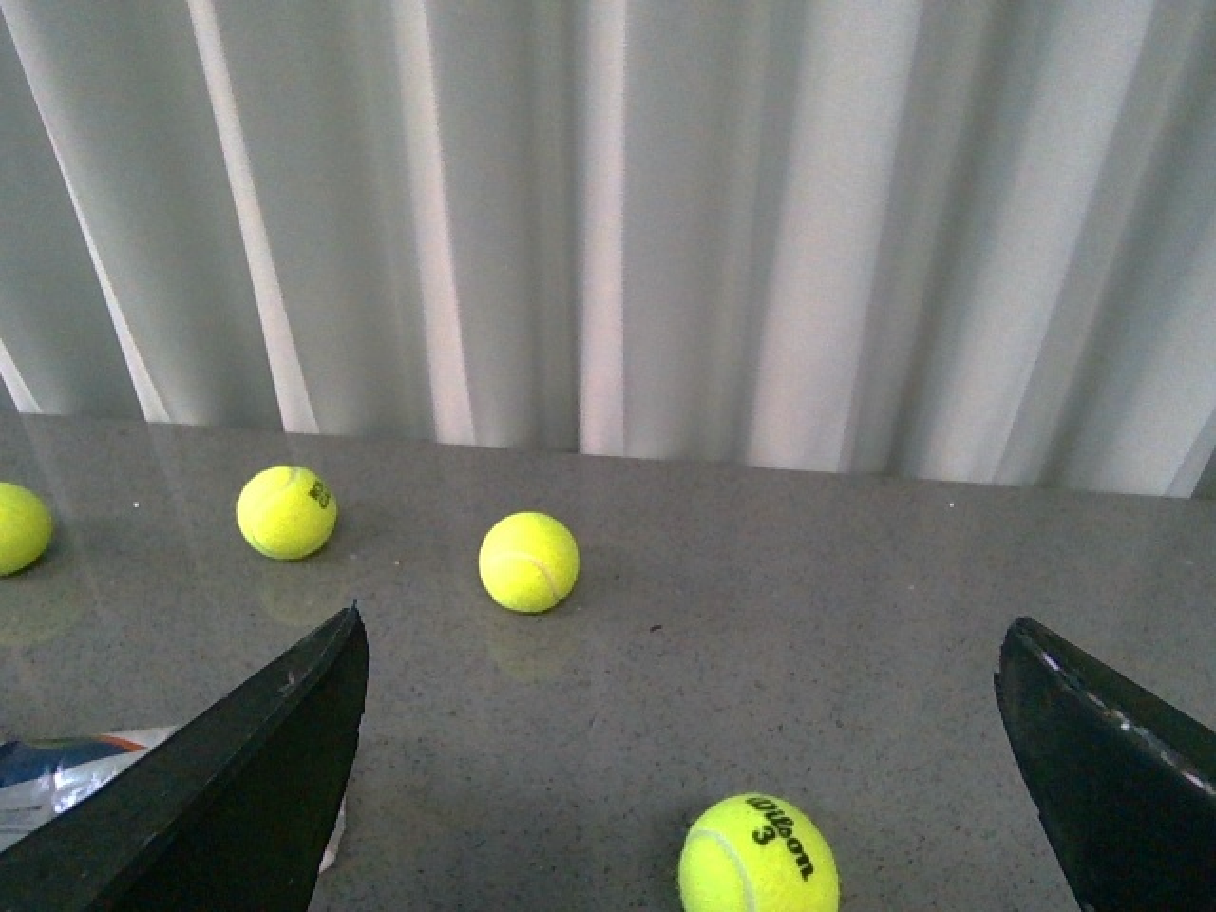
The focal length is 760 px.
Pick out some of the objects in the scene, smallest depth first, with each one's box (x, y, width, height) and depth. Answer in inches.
yellow tennis ball: [678, 792, 162, 120], 11.9 in
yellow tennis ball: [479, 513, 101, 101], 19.2 in
yellow tennis ball: [236, 466, 102, 94], 20.9 in
yellow tennis ball: [0, 483, 53, 93], 20.9 in

